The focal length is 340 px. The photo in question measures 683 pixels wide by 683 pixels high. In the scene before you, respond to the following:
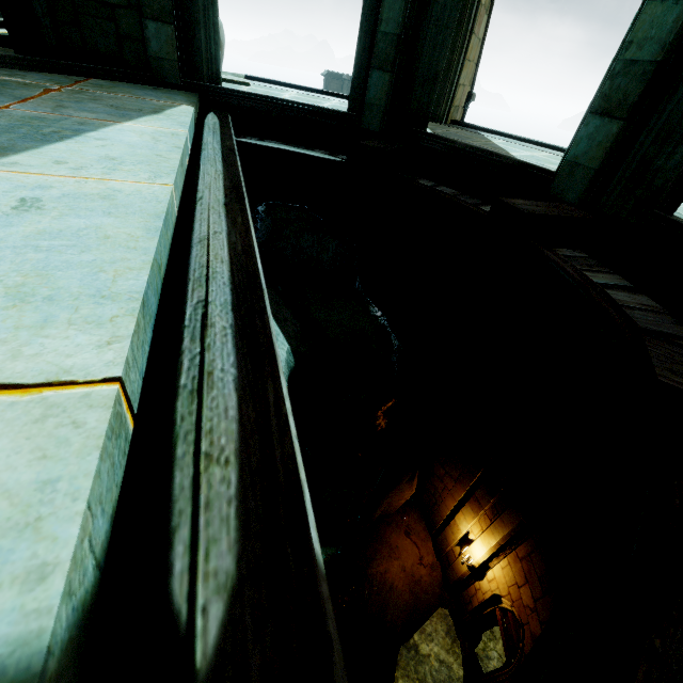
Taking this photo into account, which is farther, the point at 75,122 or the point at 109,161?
the point at 75,122

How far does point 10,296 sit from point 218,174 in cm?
225

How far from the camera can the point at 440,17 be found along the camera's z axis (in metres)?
4.53

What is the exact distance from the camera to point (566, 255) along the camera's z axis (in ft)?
12.1

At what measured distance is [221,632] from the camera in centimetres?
67

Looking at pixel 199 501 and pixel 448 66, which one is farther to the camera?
pixel 448 66

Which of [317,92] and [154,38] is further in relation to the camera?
[317,92]

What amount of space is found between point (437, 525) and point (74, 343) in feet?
44.2

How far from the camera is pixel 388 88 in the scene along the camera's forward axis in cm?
498

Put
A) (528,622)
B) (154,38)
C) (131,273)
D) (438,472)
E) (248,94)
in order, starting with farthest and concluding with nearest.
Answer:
(438,472) → (528,622) → (248,94) → (154,38) → (131,273)

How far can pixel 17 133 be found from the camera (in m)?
2.30

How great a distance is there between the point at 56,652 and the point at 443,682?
45.7 ft

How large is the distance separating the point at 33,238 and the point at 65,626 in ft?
4.55

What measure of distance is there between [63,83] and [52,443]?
5408mm

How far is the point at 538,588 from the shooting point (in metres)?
7.93

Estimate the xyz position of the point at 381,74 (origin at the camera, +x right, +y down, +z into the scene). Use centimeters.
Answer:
(57, -384, 491)

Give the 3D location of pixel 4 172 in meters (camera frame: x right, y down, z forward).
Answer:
(-1.75, -0.88, 1.78)

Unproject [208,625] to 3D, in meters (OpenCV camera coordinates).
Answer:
(-0.26, 0.56, 0.67)

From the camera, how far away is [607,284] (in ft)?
10.6

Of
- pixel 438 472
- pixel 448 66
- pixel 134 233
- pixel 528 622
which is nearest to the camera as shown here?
pixel 134 233

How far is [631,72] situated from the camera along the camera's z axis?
2.94 metres

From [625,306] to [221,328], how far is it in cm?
330

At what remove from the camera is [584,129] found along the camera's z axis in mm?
3342
